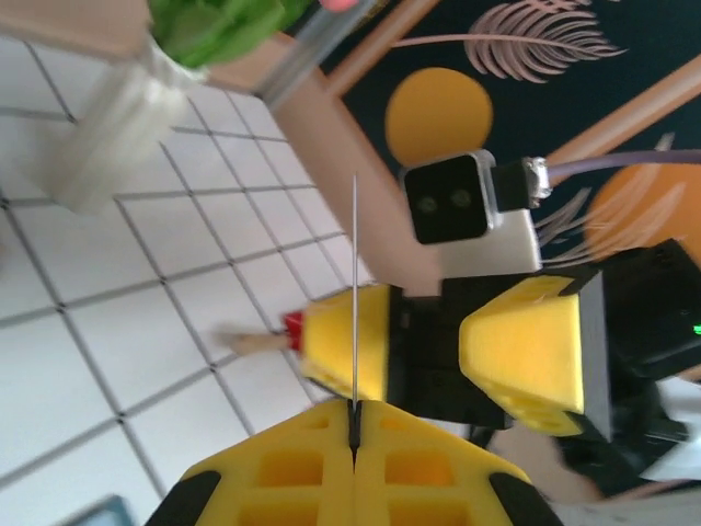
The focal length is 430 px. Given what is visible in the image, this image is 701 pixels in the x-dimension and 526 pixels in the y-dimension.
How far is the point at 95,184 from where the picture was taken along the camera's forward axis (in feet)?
1.22

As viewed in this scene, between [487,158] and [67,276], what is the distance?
0.34 metres

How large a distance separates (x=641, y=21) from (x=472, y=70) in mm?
227

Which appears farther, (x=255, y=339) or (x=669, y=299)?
(x=255, y=339)

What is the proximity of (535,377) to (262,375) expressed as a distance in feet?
1.25

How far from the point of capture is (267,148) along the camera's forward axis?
72.7 cm

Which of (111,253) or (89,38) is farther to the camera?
(89,38)

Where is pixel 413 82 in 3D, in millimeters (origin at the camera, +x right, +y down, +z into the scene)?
(111, -313, 739)

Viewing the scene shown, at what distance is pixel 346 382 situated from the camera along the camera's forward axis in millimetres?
177

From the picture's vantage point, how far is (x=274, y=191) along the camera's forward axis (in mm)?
671

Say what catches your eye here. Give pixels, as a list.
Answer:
- grey credit card (356,275)

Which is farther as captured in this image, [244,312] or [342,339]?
[244,312]

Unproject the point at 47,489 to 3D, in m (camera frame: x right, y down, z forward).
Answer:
(-0.195, 0.145, 0.277)

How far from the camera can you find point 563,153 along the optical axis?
0.66 m

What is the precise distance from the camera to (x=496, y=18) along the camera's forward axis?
2.181 feet

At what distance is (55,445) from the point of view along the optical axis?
0.959ft

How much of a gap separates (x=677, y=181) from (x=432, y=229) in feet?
1.88

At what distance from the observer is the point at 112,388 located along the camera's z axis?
340 millimetres
